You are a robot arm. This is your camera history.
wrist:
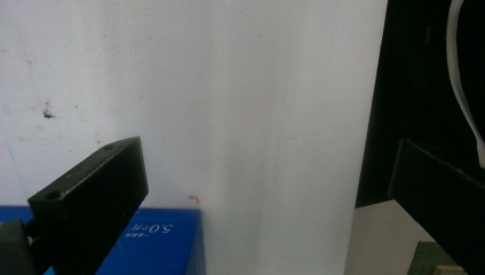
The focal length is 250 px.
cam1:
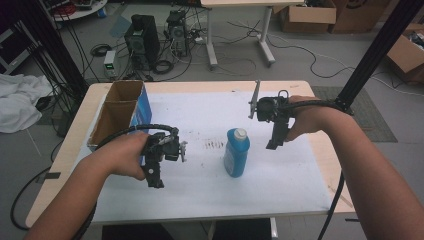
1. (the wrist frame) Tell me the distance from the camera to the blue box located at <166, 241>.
I'd estimate 18.5 cm.
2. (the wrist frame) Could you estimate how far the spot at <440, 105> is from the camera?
Roughly 29.9 cm from the viewpoint.
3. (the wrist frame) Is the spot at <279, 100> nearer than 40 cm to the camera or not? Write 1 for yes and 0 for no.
1
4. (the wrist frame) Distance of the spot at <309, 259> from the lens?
I'd estimate 24.6 cm.
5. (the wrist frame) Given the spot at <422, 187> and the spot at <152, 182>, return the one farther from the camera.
Looks like the spot at <152, 182>.
